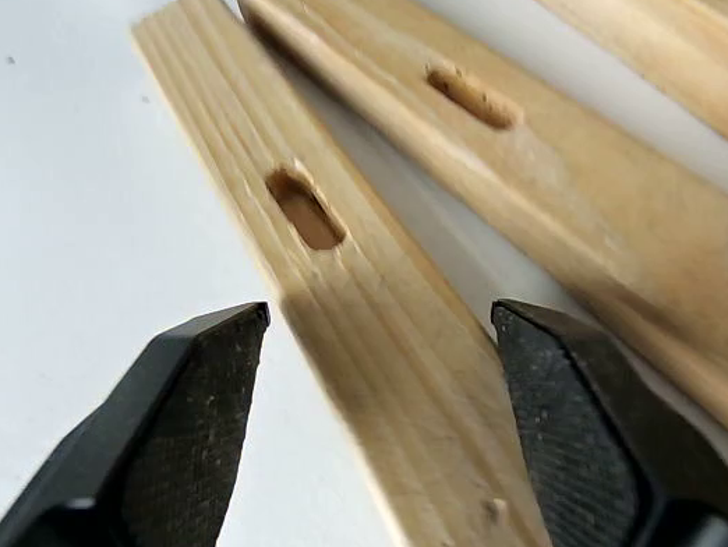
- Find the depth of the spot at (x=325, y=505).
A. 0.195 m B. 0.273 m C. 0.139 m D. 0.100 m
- D
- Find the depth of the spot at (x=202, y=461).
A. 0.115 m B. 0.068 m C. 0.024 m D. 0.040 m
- B
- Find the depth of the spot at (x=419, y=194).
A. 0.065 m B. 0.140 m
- B
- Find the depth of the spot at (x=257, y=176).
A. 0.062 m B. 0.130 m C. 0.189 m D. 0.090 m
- B
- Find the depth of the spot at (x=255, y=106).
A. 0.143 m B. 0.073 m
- A
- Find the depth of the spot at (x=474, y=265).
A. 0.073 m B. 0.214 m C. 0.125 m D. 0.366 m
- C
